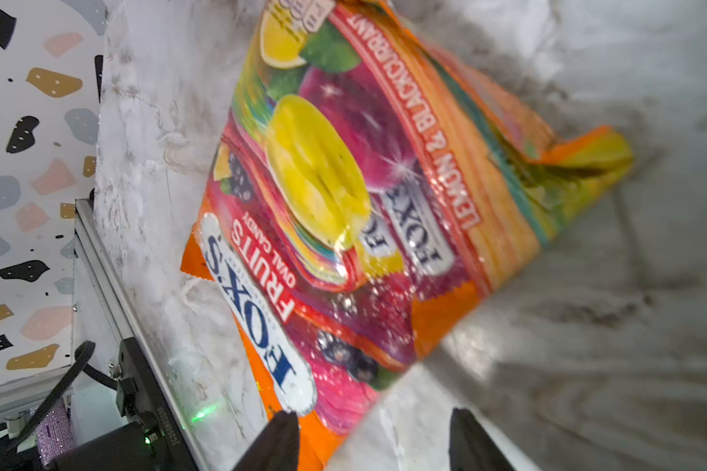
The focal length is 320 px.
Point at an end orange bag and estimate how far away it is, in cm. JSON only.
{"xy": [392, 187], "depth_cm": 9.1}
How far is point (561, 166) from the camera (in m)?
0.073
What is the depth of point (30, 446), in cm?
21.5
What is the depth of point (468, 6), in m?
0.098
